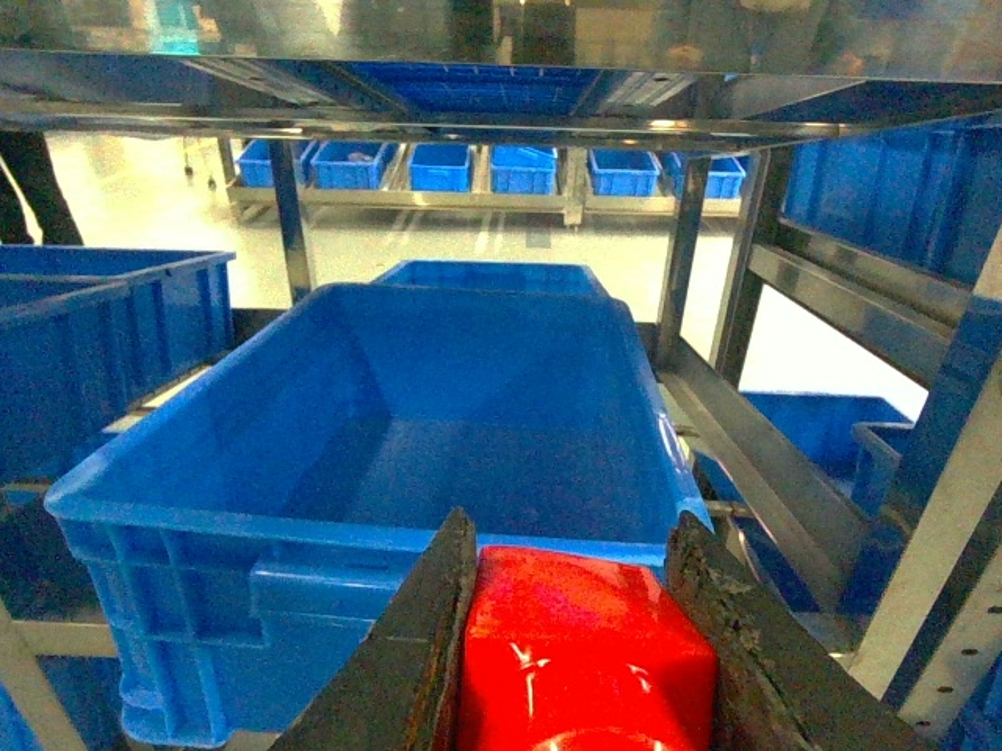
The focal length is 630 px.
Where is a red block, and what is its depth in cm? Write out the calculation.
Location: (583, 648)
Edge pixels: (464, 648), (711, 648)
Size in pixels = 711 − 464 = 247 px
Actual size ≈ 3.0 cm
Distance from the camera = focal length × actual size / size in pixels = 630 × 3.0 / 247 = 7.7 cm
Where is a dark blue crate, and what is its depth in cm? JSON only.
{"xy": [392, 421], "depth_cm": 73.9}
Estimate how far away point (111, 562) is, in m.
0.30
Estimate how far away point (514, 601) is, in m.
0.08
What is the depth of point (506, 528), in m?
0.58
